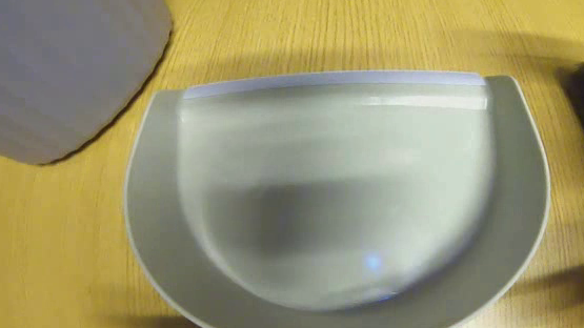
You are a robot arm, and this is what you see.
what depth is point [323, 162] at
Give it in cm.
Approximately 15.6 centimeters.
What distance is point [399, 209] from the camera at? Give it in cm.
Approximately 14.5 centimeters.
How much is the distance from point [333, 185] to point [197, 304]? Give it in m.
Approximately 0.083 meters.
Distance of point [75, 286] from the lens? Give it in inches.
Approximately 6.4 inches.
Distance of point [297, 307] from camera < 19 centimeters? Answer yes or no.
Yes.
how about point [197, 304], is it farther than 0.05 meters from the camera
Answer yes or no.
Yes.
